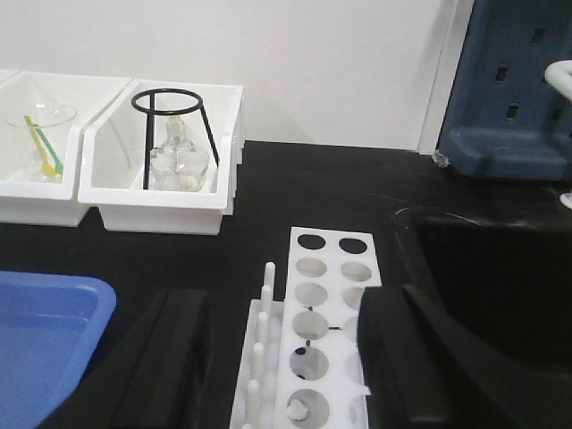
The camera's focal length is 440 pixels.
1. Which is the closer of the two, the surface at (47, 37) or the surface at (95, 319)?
the surface at (95, 319)
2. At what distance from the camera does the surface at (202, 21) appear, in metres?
0.647m
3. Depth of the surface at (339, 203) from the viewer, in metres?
0.594m
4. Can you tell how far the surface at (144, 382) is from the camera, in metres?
0.078m
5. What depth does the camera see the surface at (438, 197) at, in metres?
0.622m
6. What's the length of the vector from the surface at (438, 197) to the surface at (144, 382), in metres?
0.595m
